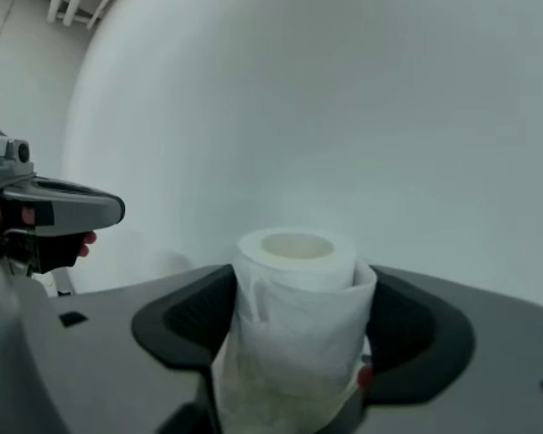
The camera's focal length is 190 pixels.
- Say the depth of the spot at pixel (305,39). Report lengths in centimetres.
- 11.7cm.
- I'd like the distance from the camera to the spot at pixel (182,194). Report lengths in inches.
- 8.4in.
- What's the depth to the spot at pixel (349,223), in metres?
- 0.127m.
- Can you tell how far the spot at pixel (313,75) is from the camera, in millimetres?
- 121mm.
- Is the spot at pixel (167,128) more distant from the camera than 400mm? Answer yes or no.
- No.
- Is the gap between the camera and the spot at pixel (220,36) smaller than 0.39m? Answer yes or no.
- Yes.
